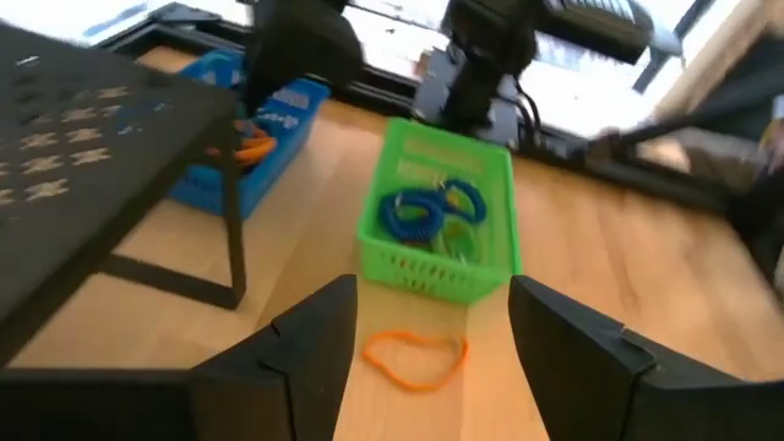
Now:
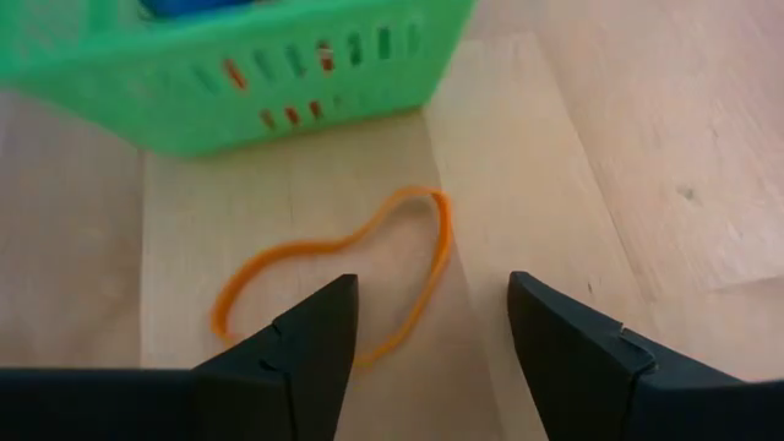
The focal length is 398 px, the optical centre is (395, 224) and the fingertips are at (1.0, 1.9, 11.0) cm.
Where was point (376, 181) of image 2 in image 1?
[440, 324]
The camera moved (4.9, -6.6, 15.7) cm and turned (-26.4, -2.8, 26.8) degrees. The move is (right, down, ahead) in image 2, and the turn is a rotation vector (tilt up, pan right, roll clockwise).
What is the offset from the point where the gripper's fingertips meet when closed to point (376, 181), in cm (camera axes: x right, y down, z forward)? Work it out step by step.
Same point in image 1: (440, 324)
Lens distortion: small
With the camera's turn undone = (440, 324) rotated by (26.4, 2.8, -26.8) degrees = (457, 108)
Disparity in x = 457 − 376 = 81 px
Pixels from centre = 457 − 395 = 62 px
Depth = (focal length × move right − pixels from centre × move ahead) / disparity = (398 × 4.9 − 62 × 15.7) / 81 = (1950.2 − 973.4) / 81 = 976.8 / 81 = 12.1 cm
Right of the camera = (x − centre x) × depth / focal length = (376 − 395) × 12.1 / 398 = -0.6 cm
Down from the camera = (y − centre y) × depth / focal length = (181 − 224) × 12.1 / 398 = -1.3 cm
From the fingertips = (right, down, depth) − fingertips = (-0.6, -1.3, 12.1) − (1.0, 1.9, 11.0) = (-1.6, -3.2, 1.1) cm
Between the fingers? no
